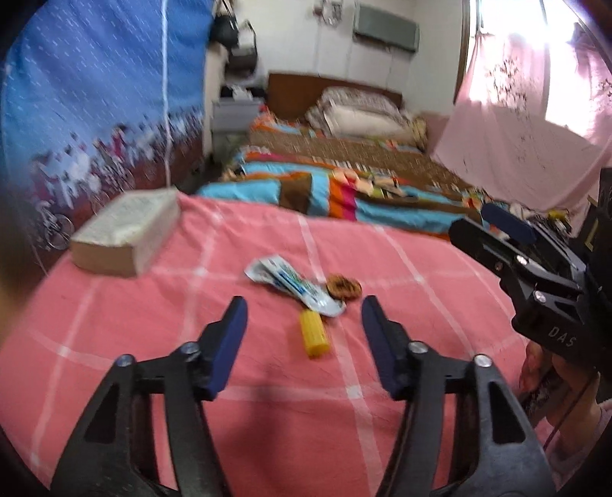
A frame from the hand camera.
Between the point at column 434, row 108 and the pink cloth @ column 268, row 401, the one that lies farther from the camera is the point at column 434, row 108.
Along the camera's viewing axis, the point at column 348, row 209 is 54.8 centimeters out.
How much farther the point at column 330, row 327 is than the point at column 259, row 361 from the camera: 2.9 centimeters.
Between the point at column 299, row 380 and the point at column 358, row 101, the one that lies farther from the camera is the point at column 358, row 101.
Along the camera's viewing axis, the point at column 449, row 96 is 136.6 centimeters out.
